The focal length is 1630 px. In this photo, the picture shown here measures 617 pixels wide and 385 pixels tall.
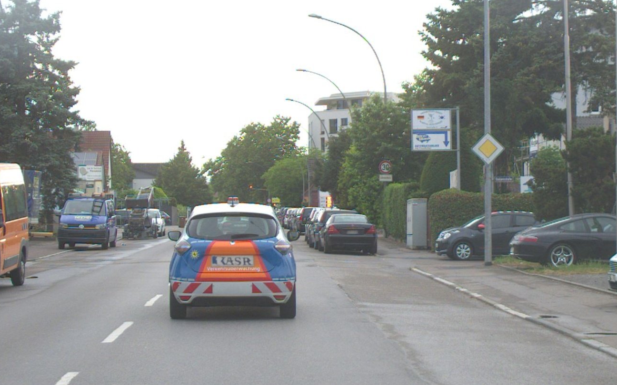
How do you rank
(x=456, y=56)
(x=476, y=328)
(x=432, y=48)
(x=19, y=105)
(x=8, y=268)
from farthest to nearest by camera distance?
(x=19, y=105)
(x=432, y=48)
(x=456, y=56)
(x=8, y=268)
(x=476, y=328)

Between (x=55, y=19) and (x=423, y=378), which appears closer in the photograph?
(x=423, y=378)

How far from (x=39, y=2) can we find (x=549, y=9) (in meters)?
28.1

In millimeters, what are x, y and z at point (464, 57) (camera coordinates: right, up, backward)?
(5743, 4931, -60128)

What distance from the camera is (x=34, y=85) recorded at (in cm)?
7231

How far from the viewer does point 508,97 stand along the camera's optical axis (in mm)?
52757

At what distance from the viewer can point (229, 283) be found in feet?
68.5

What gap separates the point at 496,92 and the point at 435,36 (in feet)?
26.4

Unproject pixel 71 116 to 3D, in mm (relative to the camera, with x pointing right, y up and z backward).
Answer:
(-10713, 3423, -73579)

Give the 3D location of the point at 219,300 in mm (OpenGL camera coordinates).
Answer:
(-1137, -1371, -20880)

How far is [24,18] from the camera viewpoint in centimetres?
7332

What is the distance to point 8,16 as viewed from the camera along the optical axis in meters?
74.5

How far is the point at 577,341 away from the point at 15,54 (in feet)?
187

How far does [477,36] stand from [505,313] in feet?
126

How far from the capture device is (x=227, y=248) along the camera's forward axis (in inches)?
826

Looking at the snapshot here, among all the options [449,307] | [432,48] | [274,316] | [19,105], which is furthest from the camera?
[19,105]

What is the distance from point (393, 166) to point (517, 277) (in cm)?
4070

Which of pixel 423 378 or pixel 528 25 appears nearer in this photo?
pixel 423 378

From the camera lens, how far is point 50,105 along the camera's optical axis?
241 feet

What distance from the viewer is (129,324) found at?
20505 mm

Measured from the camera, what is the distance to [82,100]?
7428 centimetres

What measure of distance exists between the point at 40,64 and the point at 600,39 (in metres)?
30.0

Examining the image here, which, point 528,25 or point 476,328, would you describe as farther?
point 528,25
